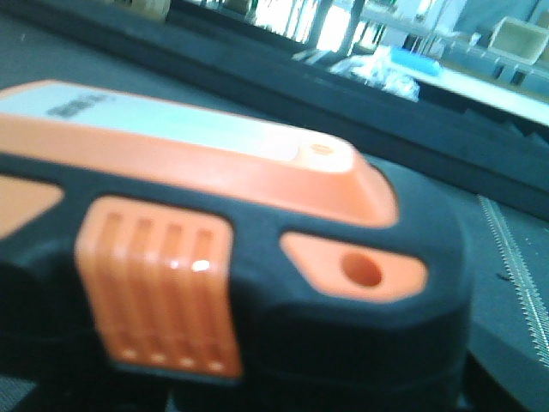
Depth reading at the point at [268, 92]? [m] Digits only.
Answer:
0.671
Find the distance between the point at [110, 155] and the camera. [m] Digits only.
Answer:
0.072
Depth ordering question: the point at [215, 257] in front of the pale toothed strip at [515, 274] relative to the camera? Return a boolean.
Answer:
True
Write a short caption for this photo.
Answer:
A tilted close-up of an orange and black device on a dark surface.
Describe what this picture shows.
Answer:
A chunky orange and black object with a pale top panel fills the foreground on a dark surface, with a bright, cluttered room blurred behind it.
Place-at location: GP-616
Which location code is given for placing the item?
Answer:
The location code given is GP-616.
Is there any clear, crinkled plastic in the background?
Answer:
Yes, some clear crinkled plastic lies in the background.
